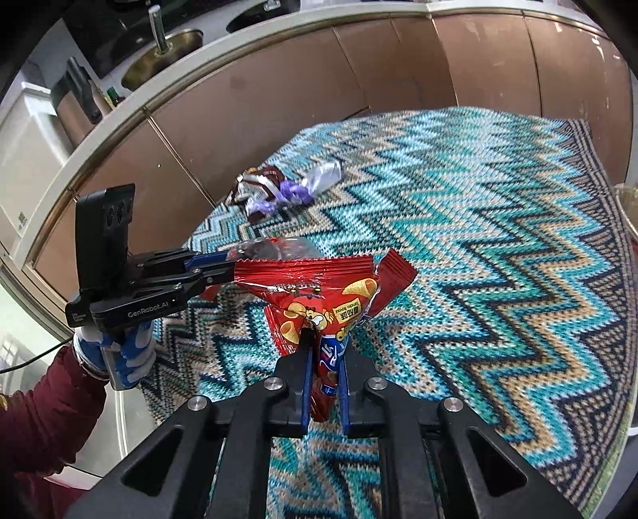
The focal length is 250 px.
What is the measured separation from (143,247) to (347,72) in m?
0.761

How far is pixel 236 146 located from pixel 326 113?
28.2cm

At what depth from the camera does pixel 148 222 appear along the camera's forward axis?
478mm

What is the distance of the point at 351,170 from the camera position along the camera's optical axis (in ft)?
0.995

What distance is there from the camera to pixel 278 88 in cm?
49.9

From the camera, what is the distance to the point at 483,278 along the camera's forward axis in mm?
141

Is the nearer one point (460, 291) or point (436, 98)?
point (460, 291)

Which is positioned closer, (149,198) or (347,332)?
(347,332)

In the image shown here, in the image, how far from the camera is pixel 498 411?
0.293 feet

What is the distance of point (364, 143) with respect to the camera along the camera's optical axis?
1.135ft

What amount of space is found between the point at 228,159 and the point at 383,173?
1.420 feet

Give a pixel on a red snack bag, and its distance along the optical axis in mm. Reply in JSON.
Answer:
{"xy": [319, 296], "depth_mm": 100}

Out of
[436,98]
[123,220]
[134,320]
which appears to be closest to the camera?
[134,320]

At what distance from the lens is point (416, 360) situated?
130 mm

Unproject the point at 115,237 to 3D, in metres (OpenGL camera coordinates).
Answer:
(-0.172, 0.028, -0.146)

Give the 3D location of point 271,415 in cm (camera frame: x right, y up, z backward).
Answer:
(-1.6, -4.4, -6.5)

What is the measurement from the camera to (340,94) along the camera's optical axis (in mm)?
596

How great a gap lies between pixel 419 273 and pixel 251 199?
0.265 meters
